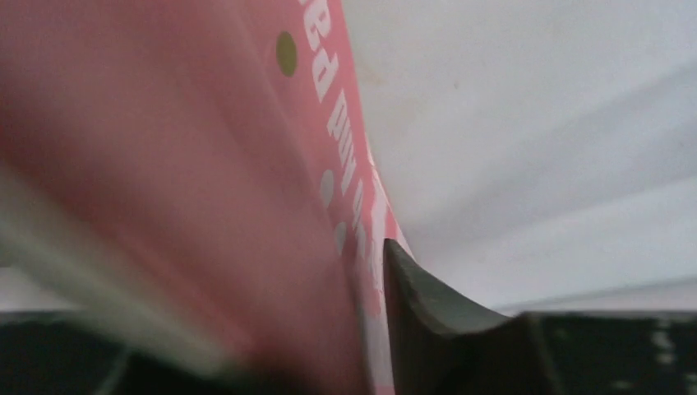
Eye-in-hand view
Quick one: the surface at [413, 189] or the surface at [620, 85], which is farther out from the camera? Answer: surface at [413, 189]
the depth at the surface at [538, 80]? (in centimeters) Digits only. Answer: 14.5
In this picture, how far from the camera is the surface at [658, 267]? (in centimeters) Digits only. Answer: 32.4
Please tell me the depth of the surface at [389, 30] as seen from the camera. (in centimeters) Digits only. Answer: 12.9
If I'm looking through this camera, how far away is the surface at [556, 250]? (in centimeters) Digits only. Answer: 30.1
